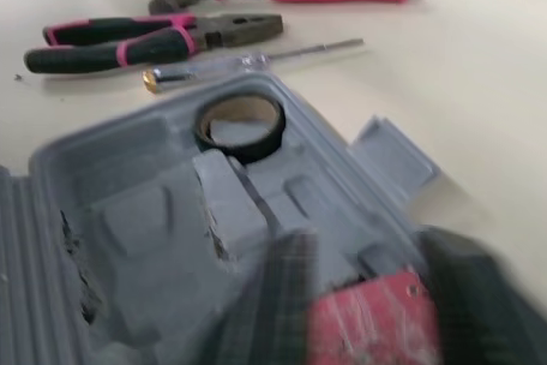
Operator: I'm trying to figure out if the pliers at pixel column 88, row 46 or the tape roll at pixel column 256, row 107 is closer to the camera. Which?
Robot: The tape roll
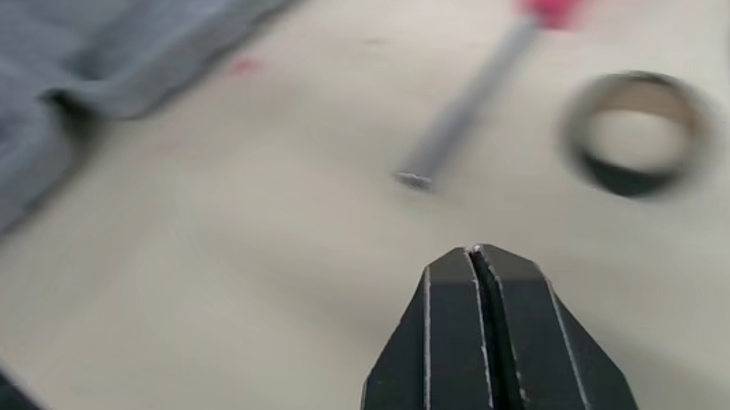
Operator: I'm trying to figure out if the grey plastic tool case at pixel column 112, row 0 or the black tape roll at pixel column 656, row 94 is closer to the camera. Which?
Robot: The black tape roll
